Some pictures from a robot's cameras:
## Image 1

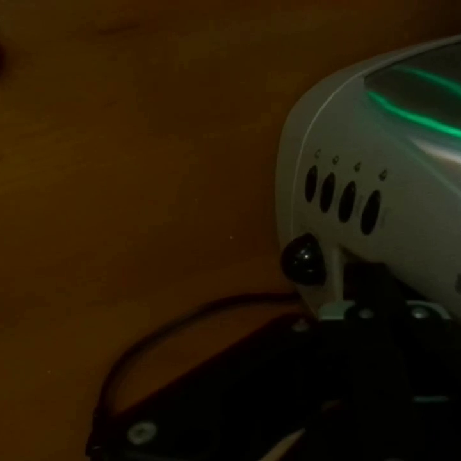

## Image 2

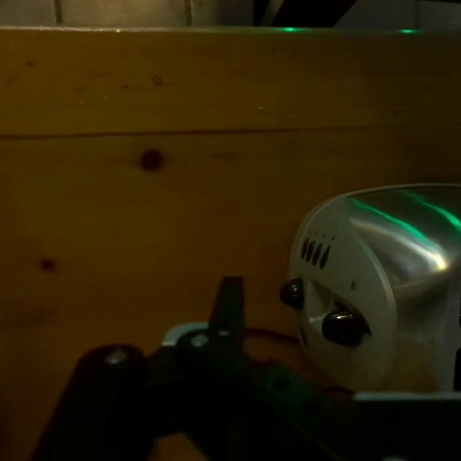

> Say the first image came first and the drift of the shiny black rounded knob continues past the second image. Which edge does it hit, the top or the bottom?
The bottom
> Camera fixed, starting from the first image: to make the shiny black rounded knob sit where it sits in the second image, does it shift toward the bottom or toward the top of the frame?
Toward the bottom
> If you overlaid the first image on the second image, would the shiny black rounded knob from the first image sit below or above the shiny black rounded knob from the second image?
Above
